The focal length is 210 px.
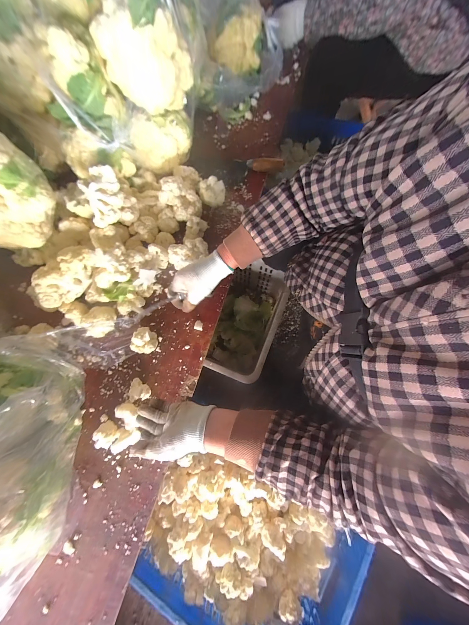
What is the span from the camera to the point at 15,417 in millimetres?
332

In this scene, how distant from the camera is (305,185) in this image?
31.6cm

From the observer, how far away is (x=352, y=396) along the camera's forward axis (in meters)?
0.25

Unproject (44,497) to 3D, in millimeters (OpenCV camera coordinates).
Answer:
(-300, 293, 337)

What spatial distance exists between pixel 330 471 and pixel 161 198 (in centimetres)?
60.6

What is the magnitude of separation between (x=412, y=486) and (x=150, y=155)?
72.5cm

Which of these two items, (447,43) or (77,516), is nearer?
(77,516)

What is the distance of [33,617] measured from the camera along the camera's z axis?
0.36 m

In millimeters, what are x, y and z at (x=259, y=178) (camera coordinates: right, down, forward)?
(75, -395, 628)

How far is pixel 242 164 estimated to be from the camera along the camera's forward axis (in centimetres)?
60.9

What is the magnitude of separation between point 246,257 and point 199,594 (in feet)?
2.26

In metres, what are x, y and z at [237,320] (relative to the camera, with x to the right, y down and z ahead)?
(0.010, 0.030, 0.771)

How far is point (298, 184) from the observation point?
12.64 inches

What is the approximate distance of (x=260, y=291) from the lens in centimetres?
87.1

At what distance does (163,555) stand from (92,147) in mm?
905

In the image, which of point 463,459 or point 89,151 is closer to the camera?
point 463,459

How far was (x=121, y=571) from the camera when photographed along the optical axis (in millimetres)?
381

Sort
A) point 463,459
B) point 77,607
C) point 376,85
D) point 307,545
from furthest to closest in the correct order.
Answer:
point 376,85
point 307,545
point 77,607
point 463,459

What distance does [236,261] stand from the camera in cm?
37.9

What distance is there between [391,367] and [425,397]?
3.0 cm

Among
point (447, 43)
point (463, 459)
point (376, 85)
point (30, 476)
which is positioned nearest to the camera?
point (463, 459)

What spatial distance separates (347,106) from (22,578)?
58.71 inches

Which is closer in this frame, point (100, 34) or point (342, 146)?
point (342, 146)
